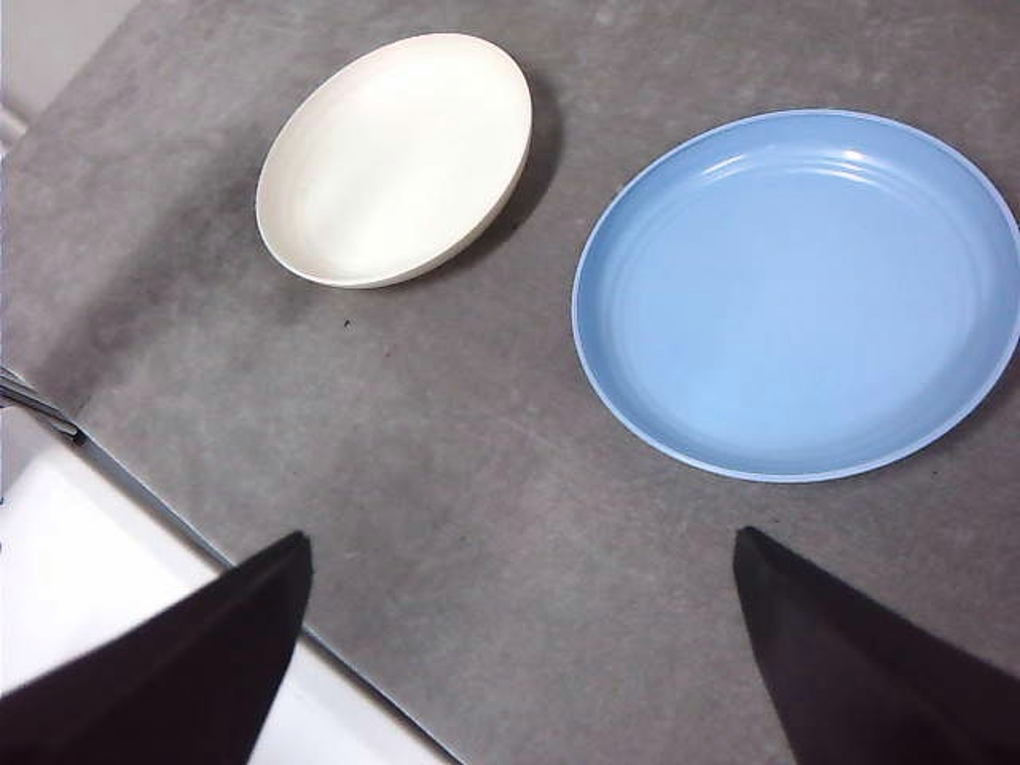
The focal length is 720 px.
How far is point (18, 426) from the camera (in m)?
0.52
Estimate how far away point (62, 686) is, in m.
0.08
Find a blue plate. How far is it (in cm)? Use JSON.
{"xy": [797, 290], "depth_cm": 35.5}
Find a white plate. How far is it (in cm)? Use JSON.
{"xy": [396, 156], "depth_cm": 49.9}
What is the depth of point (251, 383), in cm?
46.1
